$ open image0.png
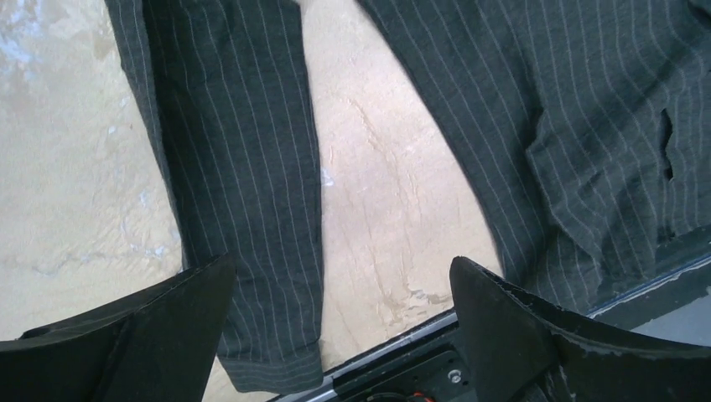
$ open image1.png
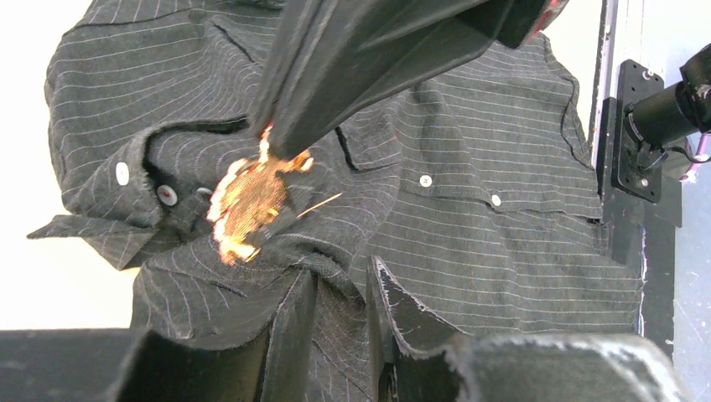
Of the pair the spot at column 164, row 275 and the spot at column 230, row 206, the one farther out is the spot at column 164, row 275.
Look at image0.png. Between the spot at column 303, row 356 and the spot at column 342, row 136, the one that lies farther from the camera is the spot at column 303, row 356.
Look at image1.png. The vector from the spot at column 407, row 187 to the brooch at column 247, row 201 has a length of 25.5 cm.
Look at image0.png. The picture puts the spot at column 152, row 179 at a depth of 26.3 cm.
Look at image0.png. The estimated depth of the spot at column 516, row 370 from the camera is 8.7 cm.
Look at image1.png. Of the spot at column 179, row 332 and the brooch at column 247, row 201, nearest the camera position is the brooch at column 247, row 201.
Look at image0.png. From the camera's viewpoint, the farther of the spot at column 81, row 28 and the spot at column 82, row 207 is the spot at column 82, row 207.
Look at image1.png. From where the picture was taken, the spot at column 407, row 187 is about 34.5 cm away.
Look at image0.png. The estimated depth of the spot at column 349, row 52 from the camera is 24.0 cm.
